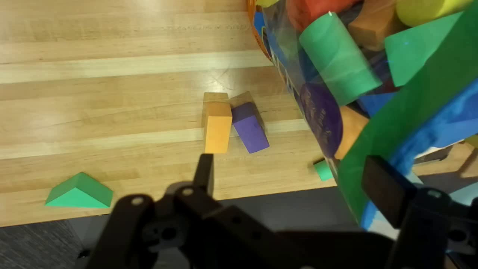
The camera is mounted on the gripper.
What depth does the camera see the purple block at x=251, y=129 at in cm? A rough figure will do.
Roughly 43 centimeters.
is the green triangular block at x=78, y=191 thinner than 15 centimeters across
yes
